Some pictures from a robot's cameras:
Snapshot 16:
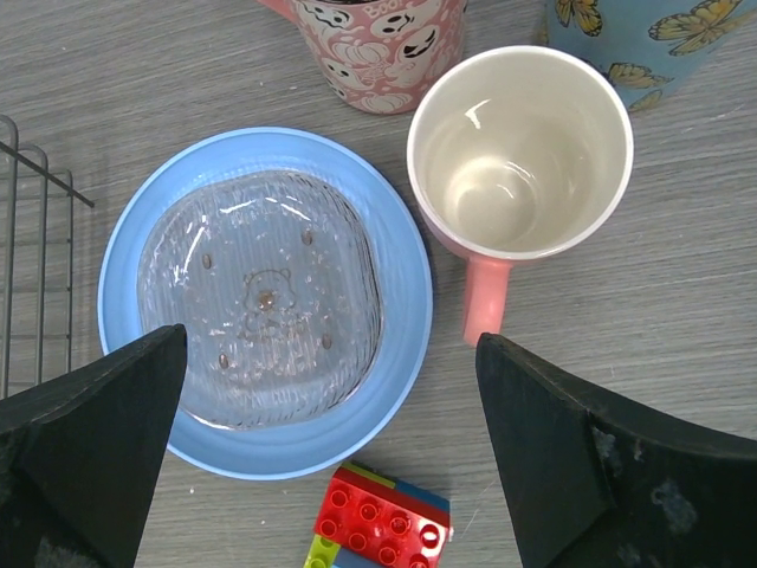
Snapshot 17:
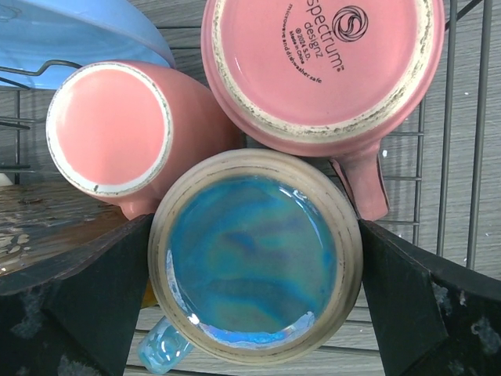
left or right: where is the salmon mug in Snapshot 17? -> left
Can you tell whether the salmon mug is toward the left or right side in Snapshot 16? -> right
